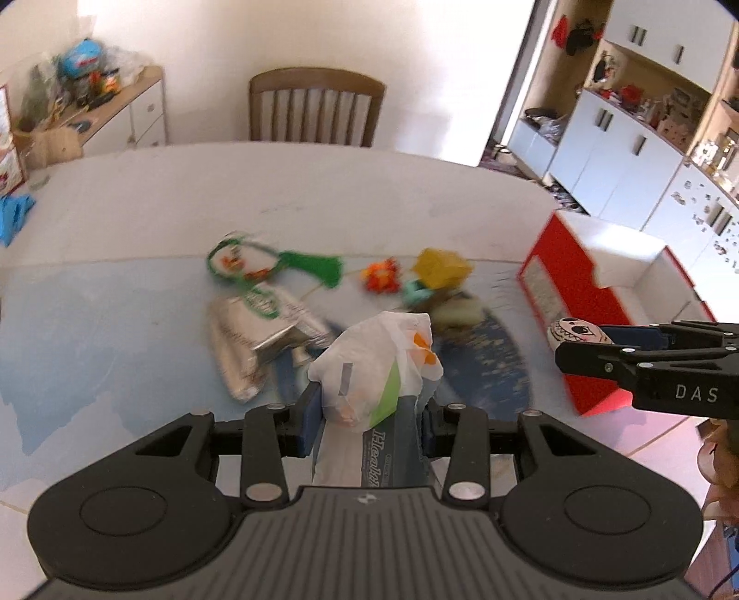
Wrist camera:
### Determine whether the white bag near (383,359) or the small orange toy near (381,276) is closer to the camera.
the white bag

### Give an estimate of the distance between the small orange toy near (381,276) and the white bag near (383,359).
22.7 centimeters

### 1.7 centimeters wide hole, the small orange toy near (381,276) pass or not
no

